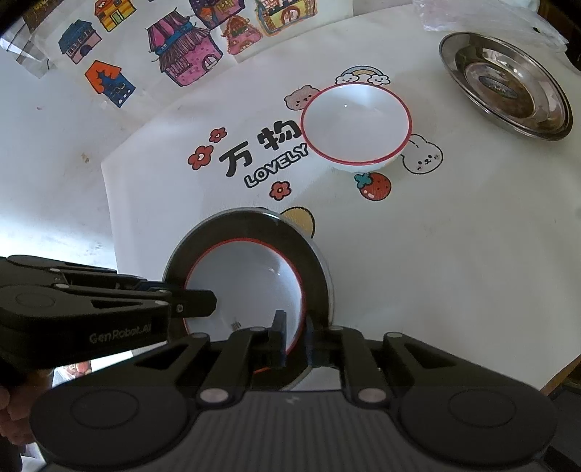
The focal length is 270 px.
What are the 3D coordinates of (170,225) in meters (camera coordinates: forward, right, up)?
(0.249, -0.125, 0.028)

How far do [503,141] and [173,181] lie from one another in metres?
0.340

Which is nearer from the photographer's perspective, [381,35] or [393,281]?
[393,281]

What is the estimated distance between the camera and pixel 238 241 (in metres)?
0.155

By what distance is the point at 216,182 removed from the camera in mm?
246

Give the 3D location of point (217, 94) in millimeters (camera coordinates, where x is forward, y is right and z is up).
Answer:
(280, -95, 195)

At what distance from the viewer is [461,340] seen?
0.160 m

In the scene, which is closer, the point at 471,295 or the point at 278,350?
the point at 278,350

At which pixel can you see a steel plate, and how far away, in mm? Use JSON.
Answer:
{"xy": [316, 261], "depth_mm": 139}

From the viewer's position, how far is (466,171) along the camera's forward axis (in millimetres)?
187

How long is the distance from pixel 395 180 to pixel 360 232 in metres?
0.054

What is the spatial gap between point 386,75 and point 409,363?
282 millimetres

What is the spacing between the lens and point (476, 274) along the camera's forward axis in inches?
6.60

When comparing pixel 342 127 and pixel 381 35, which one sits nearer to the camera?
pixel 342 127

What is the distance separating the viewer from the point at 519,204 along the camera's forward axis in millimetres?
167

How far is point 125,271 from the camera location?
0.834ft

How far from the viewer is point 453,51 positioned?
7.26 inches

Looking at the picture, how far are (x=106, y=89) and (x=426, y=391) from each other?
15.67 inches
